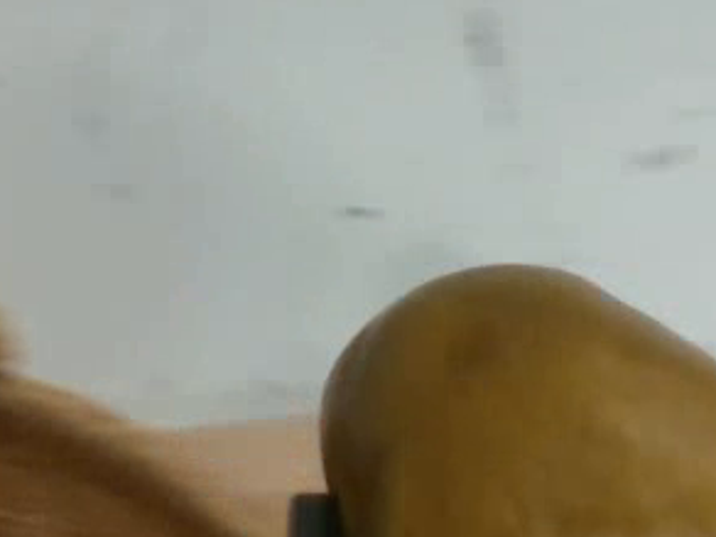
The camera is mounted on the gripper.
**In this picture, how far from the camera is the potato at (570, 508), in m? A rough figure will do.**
0.14 meters

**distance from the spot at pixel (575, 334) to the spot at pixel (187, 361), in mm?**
256 millimeters

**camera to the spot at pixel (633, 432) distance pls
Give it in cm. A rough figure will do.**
15 centimeters

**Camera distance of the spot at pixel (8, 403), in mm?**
315 millimeters

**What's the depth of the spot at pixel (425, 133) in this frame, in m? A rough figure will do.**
0.43 meters

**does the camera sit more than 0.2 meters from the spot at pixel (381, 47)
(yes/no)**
yes

